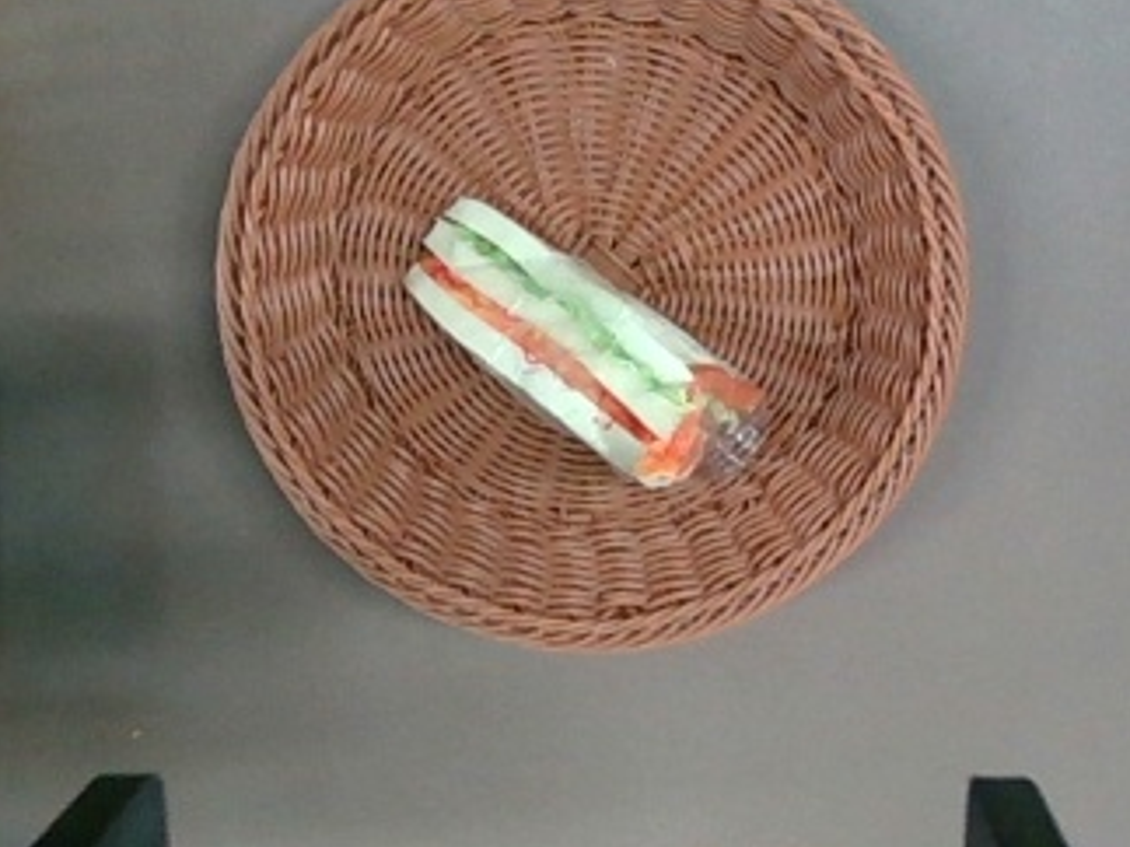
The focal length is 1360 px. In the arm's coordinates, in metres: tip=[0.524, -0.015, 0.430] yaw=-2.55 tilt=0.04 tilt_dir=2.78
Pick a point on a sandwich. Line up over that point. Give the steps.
Sandwich: pixel (582, 341)
Spot straight below the gripper: (615, 326)
Error right in the picture ≈ -0.012 m
Error up in the picture ≈ -0.005 m
Picture right, in the arm's axes = (cos(yaw), sin(yaw)) = (cos(-2.55), sin(-2.55)) = (-0.830, -0.558)
Picture up, in the arm's axes = (-sin(yaw), cos(yaw)) = (0.558, -0.830)
Move = error right × picture right + error up × picture up = -0.012 × (-0.830, -0.558) + (-0.005) × (0.558, -0.830) = (0.007, 0.011) m
Target = tip + move = (0.524, -0.015) + (0.007, 0.011) = (0.531, -0.004) m
Distance to move = √(0.007² + 0.011²) = 0.013 m
Lined up before moving (within 0.02 m)? 0.013 < 0.02, so yes
